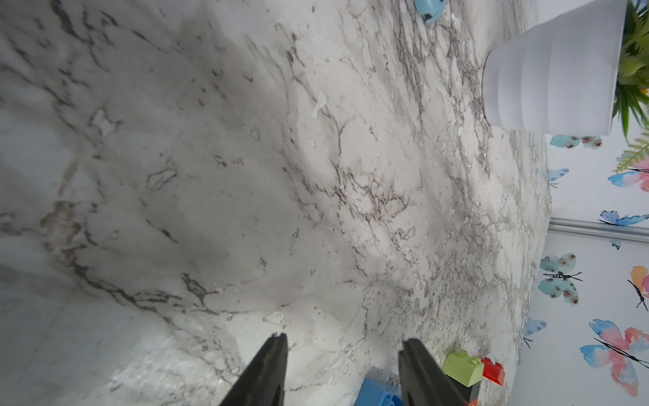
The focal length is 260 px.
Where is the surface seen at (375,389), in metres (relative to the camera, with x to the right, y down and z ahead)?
(0.039, 0.134, 0.197)

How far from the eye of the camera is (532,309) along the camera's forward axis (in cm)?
72.3

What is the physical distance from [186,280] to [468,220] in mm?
312

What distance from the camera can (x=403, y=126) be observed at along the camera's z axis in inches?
8.17

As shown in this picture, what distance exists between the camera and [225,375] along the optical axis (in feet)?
0.433

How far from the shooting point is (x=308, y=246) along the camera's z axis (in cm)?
15.7

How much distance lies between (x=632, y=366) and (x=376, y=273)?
825mm

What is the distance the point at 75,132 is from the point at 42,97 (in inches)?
0.44

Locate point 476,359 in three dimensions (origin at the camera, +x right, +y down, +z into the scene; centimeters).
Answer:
(18.6, 17.9, 30.6)

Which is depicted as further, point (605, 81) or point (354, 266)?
point (605, 81)

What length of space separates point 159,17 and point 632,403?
3.248 feet

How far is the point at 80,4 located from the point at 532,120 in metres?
0.368

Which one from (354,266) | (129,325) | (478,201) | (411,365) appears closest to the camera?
(411,365)

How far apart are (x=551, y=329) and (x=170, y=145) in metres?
0.960

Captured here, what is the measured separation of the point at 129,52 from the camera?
97 mm

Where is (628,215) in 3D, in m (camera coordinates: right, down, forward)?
(0.832, 0.032, 0.654)

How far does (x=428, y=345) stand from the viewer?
0.275m

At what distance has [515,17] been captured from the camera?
35.9 cm

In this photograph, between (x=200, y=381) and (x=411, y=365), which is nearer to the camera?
(x=411, y=365)

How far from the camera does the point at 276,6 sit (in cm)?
12.9

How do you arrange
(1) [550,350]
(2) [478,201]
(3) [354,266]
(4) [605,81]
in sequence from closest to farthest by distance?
(3) [354,266] → (4) [605,81] → (2) [478,201] → (1) [550,350]

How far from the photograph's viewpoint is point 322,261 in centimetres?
16.5

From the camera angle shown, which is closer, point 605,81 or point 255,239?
point 255,239
